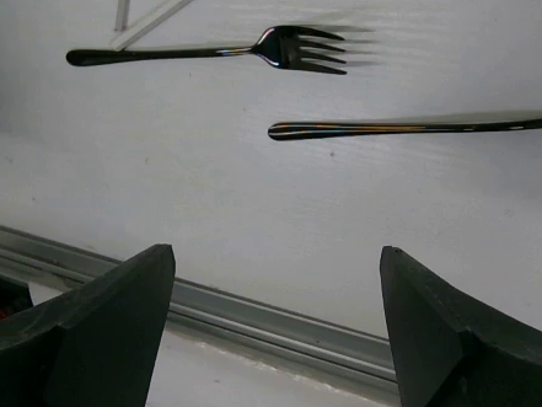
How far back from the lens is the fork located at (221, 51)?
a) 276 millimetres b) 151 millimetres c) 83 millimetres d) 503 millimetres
a
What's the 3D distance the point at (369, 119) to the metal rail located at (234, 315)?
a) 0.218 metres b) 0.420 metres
a
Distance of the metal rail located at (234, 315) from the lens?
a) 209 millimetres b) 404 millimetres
b
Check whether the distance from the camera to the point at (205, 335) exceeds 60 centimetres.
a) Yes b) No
b
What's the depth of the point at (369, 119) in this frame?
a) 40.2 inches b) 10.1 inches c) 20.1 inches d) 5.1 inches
b
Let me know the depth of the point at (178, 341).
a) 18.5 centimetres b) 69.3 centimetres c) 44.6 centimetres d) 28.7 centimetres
c
